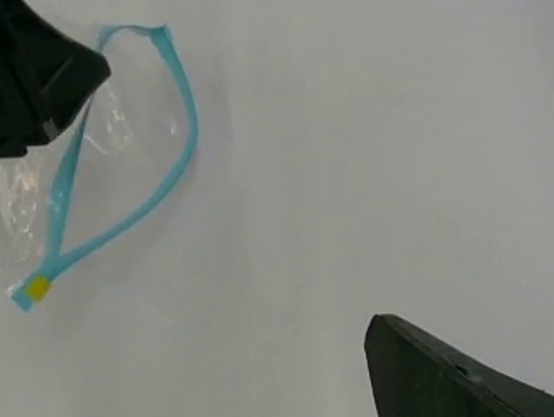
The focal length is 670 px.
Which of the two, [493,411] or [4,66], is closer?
[493,411]

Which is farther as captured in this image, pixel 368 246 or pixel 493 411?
pixel 368 246

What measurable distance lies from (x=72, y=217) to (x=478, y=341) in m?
0.318

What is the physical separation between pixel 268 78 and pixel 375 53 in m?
0.087

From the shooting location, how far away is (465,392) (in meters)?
0.104

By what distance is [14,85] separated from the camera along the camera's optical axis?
29.2 centimetres

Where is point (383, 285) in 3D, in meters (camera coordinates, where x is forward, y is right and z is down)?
(0.470, 0.072, 0.053)

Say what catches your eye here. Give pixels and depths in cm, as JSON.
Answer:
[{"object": "strip", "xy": [158, 199], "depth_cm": 52.2}]

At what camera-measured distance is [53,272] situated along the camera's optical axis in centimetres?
51.0

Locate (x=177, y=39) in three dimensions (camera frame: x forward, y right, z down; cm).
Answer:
(59.1, -9.0, -15.0)

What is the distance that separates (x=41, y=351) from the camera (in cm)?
48.3

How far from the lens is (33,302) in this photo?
502 mm

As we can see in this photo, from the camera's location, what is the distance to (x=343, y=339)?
457mm

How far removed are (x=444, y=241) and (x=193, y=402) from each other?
0.206m

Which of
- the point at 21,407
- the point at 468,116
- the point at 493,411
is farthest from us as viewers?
the point at 468,116

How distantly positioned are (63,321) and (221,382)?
0.439ft

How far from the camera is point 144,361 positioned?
1.539 ft

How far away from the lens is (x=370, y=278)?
47.3 cm
